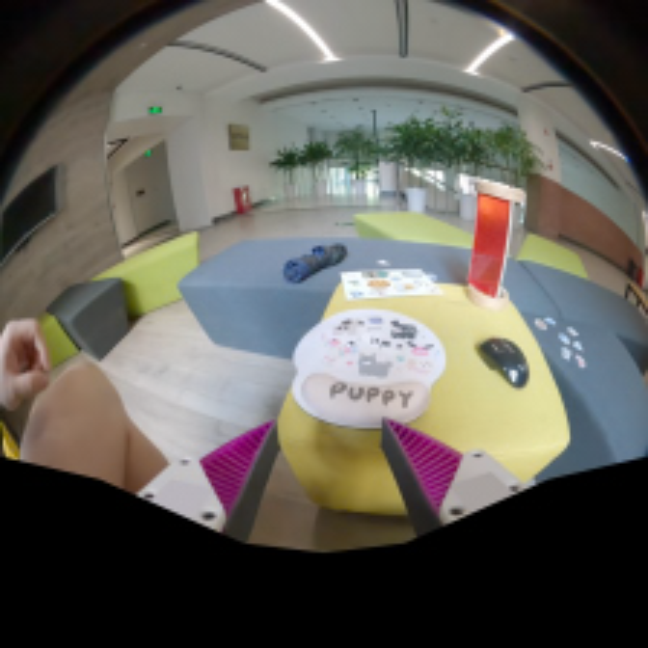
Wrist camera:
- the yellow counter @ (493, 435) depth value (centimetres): 22.4
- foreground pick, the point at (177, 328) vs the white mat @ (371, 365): white mat @ (371, 365)
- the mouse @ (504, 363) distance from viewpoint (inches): 11.3
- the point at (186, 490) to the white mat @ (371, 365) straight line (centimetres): 29.2
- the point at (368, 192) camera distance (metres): 5.486
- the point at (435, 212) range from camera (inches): 146.7
